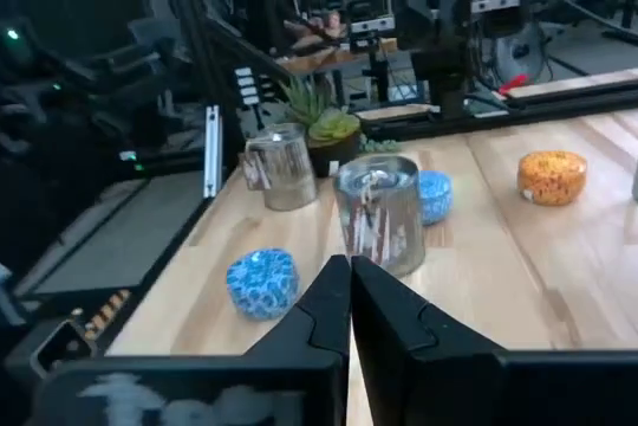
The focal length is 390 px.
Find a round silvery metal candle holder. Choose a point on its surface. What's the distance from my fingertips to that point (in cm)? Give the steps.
Where the fingertips would meet: pixel (357, 277), depth ≈ 10.9 cm
Round silvery metal candle holder: pixel (377, 179), depth ≈ 33.1 cm
Forward = object depth - fingertip depth = 33.1 - 10.9 = 22.2 cm
Right of the fingertips ≈ 3.9 cm
Down from the fingertips ≈ -4.6 cm
Straight-line distance = √(forward² + right² + down²) = √(22.2² + 3.9² + (-4.6)²) = 23.0 cm
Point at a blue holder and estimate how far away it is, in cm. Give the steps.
Pixel: (262, 276)
Edge pixels: (230, 296), (296, 274)
Size in pixels = √((296 - 230)² + (296 - 274)²) = 70 px
True size ≈ 5.9 cm
Depth = focal length × true size / size in pixels = 390 × 5.9 / 70 = 32.9 cm
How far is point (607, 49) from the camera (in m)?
3.382
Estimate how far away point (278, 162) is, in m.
0.466
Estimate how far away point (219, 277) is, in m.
0.402
